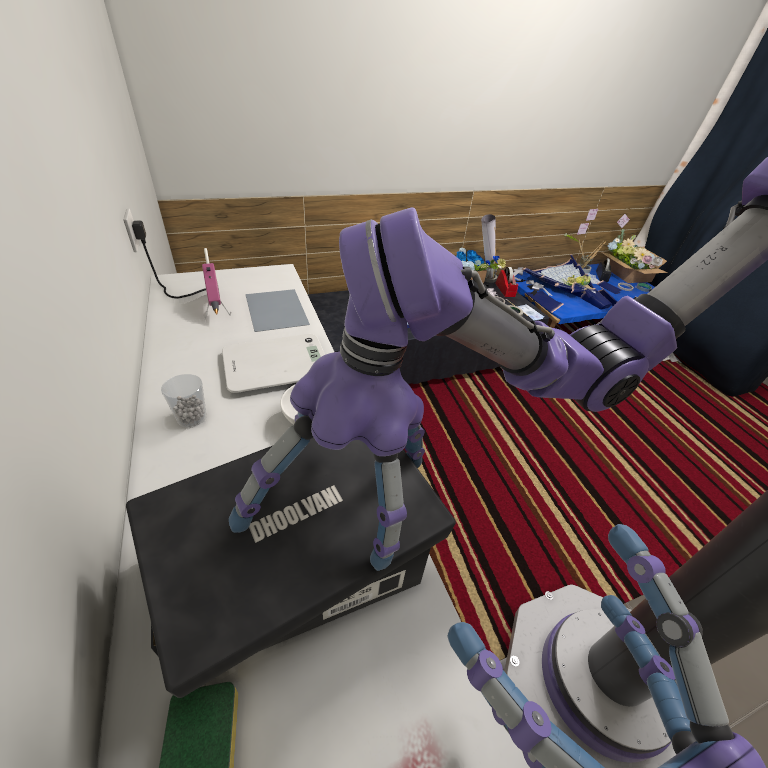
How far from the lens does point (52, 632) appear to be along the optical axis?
38.4 cm

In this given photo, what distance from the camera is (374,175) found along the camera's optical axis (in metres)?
1.931

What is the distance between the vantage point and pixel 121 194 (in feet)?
3.381

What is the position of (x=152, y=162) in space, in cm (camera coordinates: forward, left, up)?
(160.2, 90.6, 86.7)

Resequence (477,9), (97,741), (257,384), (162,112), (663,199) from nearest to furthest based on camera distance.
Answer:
(97,741)
(257,384)
(162,112)
(477,9)
(663,199)

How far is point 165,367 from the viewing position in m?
0.893

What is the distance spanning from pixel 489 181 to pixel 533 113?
0.350m

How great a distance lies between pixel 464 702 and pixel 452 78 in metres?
2.165

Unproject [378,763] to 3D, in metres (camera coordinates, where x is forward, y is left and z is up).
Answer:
(0.429, 0.006, -0.398)

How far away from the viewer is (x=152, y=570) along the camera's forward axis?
0.406 metres

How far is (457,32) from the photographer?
1690 millimetres

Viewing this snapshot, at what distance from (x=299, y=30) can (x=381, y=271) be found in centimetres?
174.7

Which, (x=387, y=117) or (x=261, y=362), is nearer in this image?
(x=261, y=362)

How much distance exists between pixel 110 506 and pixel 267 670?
315mm

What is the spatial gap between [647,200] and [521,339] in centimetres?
289.0

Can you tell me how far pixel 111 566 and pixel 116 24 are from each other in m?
1.708

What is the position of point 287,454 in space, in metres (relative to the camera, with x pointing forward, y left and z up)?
(0.389, 0.092, -0.067)

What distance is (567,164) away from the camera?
2259 mm

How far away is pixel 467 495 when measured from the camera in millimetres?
1648

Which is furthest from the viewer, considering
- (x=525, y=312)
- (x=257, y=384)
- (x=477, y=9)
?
(x=525, y=312)

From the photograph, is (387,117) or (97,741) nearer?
(97,741)

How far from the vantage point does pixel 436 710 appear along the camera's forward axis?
467mm

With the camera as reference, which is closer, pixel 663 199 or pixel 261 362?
pixel 261 362
